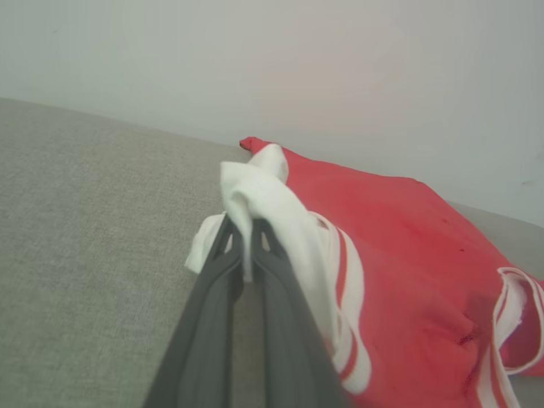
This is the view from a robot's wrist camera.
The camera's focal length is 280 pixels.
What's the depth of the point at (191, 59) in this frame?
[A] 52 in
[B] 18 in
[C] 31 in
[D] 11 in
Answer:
[B]
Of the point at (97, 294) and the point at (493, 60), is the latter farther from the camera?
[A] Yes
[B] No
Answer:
[A]
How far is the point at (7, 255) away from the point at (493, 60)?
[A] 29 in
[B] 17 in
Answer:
[A]
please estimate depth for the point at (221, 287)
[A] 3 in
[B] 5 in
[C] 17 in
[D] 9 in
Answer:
[A]
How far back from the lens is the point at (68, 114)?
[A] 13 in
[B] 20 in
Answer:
[A]
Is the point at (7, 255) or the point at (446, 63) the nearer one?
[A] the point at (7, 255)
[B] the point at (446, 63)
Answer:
[A]
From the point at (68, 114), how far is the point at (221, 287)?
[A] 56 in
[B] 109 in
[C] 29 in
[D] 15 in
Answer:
[D]
